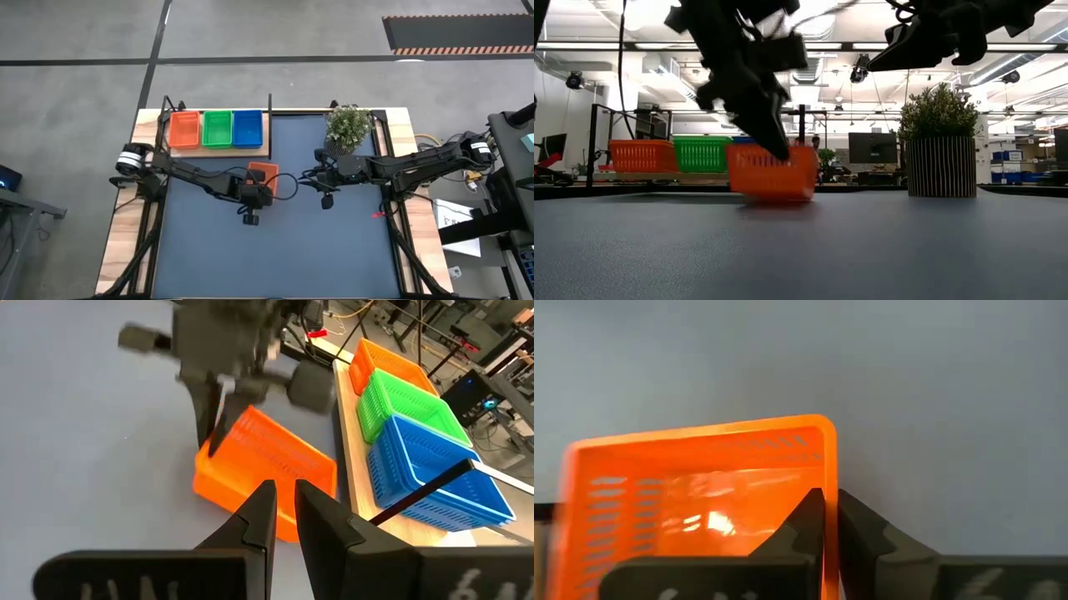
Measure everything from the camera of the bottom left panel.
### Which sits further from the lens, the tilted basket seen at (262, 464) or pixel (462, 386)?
pixel (462, 386)

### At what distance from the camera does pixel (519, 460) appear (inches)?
around 111.2 in

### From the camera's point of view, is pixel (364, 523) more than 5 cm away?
yes

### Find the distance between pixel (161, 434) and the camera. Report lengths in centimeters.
around 32.4 cm

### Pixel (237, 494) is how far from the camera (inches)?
around 9.9 in

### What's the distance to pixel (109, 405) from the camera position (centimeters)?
around 32.0 cm

